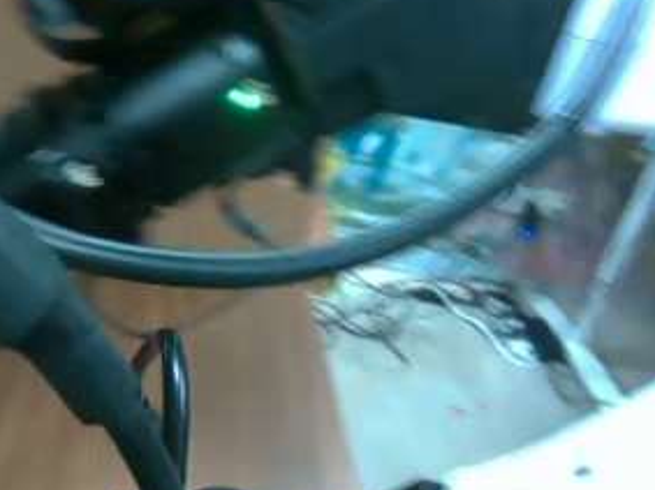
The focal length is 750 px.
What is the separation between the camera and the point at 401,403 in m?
2.230

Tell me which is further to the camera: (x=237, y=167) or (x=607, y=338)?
(x=607, y=338)

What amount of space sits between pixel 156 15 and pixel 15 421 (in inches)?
18.16

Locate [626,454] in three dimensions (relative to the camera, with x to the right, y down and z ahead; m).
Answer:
(0.119, 0.086, 0.332)

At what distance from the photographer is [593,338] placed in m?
2.619

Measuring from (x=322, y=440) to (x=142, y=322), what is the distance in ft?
0.718

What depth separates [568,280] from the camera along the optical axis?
9.023 feet

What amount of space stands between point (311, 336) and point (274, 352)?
5.7 centimetres

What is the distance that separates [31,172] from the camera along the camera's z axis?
0.215 m

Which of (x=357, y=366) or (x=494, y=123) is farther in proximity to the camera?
(x=357, y=366)

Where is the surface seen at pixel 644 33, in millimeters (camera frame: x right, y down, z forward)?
(86, -59, 231)

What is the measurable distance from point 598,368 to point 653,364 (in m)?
0.189

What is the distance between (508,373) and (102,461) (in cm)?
208.9

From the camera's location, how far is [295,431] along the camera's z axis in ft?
2.145

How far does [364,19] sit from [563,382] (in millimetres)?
2479

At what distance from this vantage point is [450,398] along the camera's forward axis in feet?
7.559

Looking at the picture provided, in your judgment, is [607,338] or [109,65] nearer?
[109,65]

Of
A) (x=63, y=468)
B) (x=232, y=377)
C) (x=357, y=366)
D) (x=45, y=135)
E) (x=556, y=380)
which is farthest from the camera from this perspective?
(x=556, y=380)

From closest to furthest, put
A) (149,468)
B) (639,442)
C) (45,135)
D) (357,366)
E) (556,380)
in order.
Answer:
(149,468) < (45,135) < (639,442) < (357,366) < (556,380)

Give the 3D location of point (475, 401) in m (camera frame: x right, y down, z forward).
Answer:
(0.421, 0.463, 2.322)

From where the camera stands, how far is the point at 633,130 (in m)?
0.246

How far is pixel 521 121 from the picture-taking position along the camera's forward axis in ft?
0.761

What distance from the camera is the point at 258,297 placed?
0.831m
